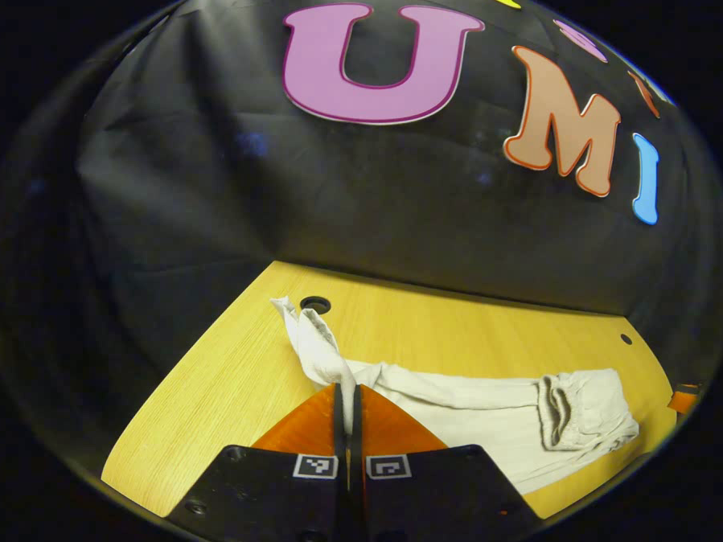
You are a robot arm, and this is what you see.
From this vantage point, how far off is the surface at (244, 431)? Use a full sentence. The z-distance from the camera to the surface at (244, 431) is 19.5 centimeters.
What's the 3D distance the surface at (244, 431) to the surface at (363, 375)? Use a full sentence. The Euclidean distance from the surface at (244, 431) to the surface at (363, 375) measures 15.6 centimeters.
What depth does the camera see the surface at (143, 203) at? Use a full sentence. The range from the camera to the surface at (143, 203) is 37.0 centimeters.
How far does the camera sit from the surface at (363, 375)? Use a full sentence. The surface at (363, 375) is at a depth of 28.0 centimeters.
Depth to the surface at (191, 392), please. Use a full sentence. The estimated depth of the surface at (191, 392) from the camera is 22.1 centimeters.
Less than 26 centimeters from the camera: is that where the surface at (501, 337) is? No
